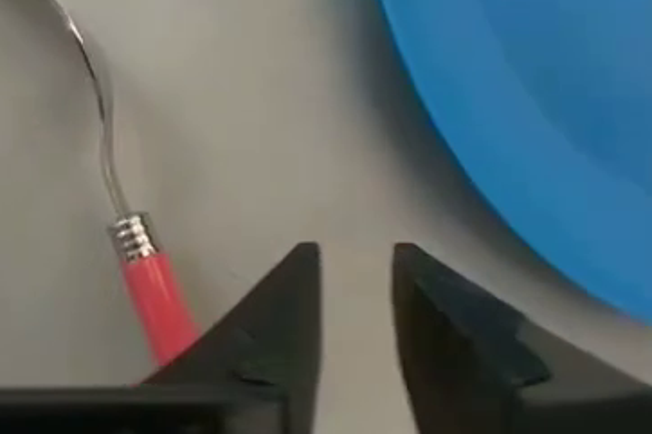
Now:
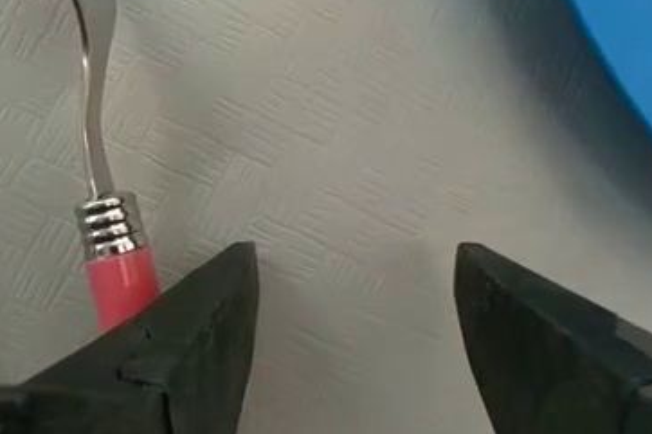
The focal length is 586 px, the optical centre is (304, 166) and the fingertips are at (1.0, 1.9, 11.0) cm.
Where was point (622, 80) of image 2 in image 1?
[445, 137]
